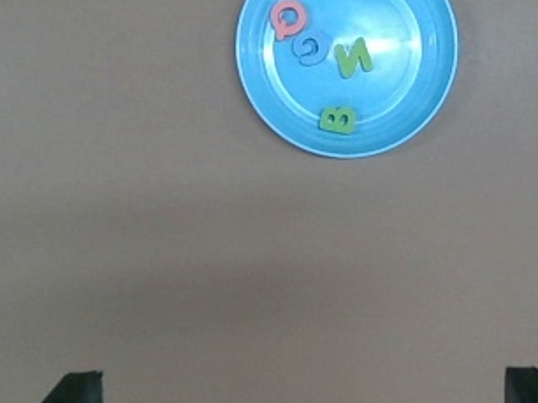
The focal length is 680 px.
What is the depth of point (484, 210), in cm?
63.6
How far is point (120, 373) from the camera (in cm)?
64.0
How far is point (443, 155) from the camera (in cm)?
63.4
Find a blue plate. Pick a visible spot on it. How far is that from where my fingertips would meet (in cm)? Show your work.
Where the fingertips would meet: at (303, 381), depth: about 16.4 cm
Blue plate: at (347, 34), depth: about 62.5 cm
Forward = object depth - fingertip depth = 62.5 - 16.4 = 46.1 cm
Right of the fingertips: about 0.9 cm
Down from the fingertips: about -15.0 cm
Total distance = sqrt(forward^2 + right^2 + down^2) = sqrt(46.1^2 + 0.9^2 + (-15.0)^2) = 48.5 cm
